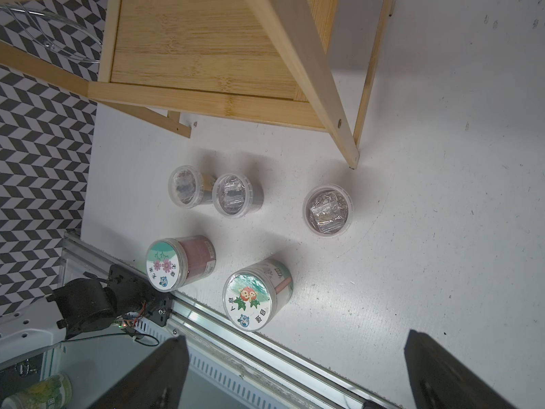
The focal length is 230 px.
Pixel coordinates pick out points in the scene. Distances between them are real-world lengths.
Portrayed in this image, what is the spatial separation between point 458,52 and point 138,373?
435 mm

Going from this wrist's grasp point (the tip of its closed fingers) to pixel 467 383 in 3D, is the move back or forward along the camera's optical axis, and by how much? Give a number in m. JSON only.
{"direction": "back", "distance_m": 0.034}

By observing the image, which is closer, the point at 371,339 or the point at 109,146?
the point at 371,339

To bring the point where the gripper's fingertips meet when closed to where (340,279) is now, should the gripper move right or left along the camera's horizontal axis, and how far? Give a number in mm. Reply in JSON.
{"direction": "right", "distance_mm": 103}

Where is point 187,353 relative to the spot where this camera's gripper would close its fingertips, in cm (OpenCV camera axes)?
(-4.0, 0.4, 0.1)

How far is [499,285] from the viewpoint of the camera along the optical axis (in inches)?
10.66

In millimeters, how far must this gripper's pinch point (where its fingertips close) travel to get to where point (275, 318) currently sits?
326

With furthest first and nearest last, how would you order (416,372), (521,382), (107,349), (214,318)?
(107,349) > (214,318) > (521,382) > (416,372)

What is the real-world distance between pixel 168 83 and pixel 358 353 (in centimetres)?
42.6

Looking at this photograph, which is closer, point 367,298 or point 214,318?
point 367,298

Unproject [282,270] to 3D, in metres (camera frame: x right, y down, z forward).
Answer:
(0.018, 0.102, 0.367)

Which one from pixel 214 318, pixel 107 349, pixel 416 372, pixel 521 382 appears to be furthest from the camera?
pixel 107 349

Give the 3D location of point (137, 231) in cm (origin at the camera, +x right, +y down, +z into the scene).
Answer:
(-30.4, 6.0, 52.7)

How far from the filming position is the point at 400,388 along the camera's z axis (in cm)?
31.0

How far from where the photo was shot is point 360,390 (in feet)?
1.084

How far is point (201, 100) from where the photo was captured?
242 mm

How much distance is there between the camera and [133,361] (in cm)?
51.9

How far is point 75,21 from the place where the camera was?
0.573 metres

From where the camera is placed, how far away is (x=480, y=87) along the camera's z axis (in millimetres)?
287

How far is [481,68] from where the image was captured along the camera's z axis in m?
0.287

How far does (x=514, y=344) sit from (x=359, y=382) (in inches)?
8.09

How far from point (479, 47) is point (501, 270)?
10.55 inches

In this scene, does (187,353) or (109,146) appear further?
(109,146)

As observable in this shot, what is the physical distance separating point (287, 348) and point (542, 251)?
36.9cm

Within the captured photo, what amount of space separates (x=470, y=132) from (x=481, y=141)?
17 millimetres

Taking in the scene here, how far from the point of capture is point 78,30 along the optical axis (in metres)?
0.582

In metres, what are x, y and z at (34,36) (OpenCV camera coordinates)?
(-0.502, -0.328, 0.525)
